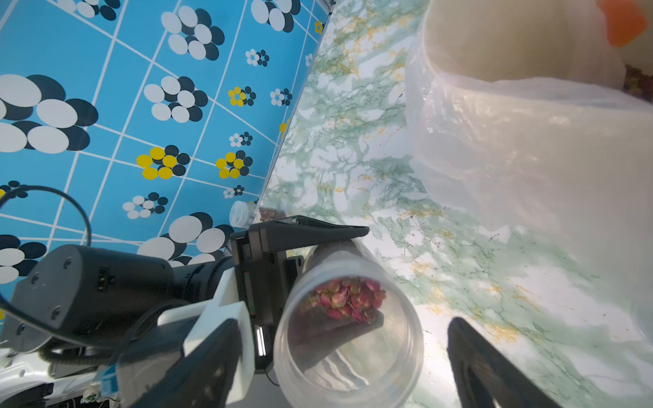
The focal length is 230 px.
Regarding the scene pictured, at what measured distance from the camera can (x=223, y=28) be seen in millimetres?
550

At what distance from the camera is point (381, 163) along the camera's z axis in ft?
1.433

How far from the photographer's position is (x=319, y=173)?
536mm

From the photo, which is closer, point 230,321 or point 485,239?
point 230,321

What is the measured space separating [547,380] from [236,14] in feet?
2.677

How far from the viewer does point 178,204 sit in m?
0.625

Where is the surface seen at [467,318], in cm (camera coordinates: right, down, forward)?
(19.1, 14.4, 30.9)

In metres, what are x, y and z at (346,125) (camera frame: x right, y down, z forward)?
(0.046, -0.163, 0.511)

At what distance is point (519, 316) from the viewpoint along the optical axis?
0.277 meters

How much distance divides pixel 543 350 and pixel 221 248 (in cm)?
75.1

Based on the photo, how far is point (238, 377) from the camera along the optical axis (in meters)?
0.098

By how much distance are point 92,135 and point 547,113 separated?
680 mm

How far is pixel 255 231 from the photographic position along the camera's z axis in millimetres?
170

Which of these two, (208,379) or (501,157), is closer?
(208,379)

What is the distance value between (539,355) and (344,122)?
46.6 centimetres

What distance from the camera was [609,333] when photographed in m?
0.230

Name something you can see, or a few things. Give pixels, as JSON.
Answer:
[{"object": "clear jar", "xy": [347, 341]}, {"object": "clear plastic liner", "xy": [532, 146]}]

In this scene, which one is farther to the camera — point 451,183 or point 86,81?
point 86,81
